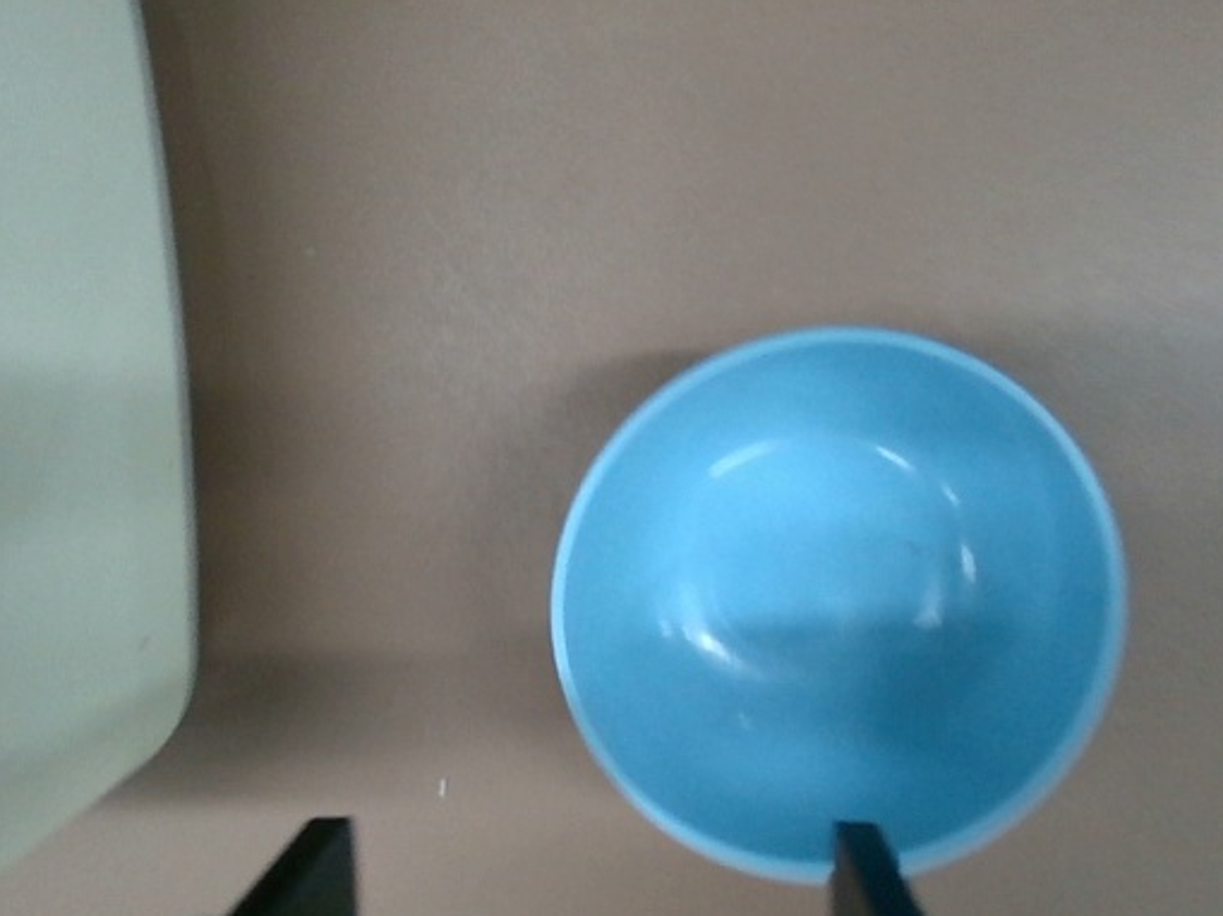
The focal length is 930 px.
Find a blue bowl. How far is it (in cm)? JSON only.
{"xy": [842, 586], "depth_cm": 26.6}
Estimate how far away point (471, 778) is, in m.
0.287
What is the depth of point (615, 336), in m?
0.263
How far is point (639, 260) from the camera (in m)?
0.259
